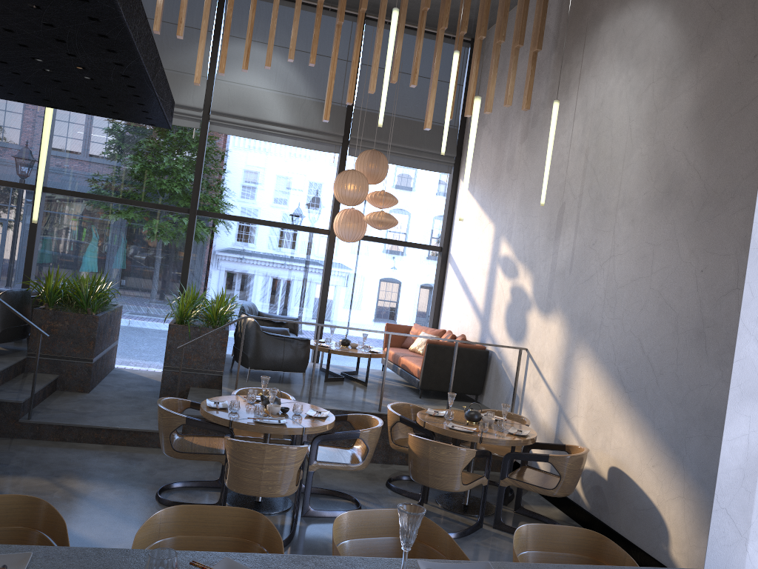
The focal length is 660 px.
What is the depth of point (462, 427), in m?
5.627
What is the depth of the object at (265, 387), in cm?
561.5
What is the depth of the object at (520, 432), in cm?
579.8
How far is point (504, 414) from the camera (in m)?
5.851
